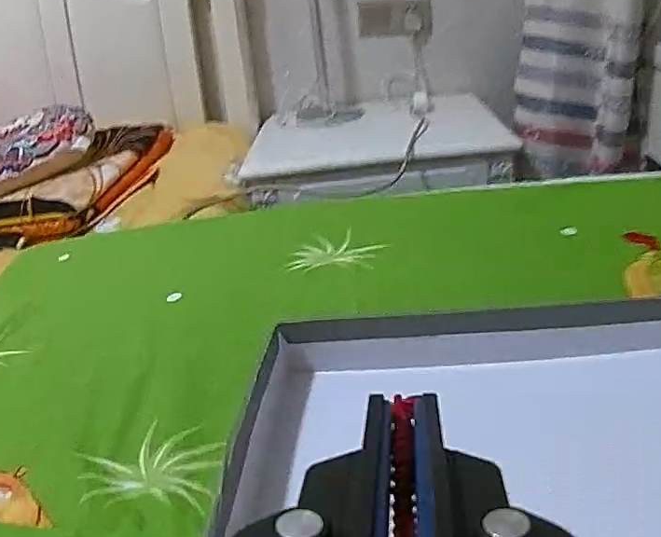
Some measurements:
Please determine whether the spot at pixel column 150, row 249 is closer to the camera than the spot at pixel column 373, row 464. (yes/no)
No
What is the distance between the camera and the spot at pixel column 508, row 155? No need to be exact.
102 cm
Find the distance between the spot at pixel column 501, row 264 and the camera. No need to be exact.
35 cm
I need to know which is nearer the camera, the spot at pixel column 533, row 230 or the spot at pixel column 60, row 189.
The spot at pixel column 533, row 230
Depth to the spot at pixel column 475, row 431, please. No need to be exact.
24 cm
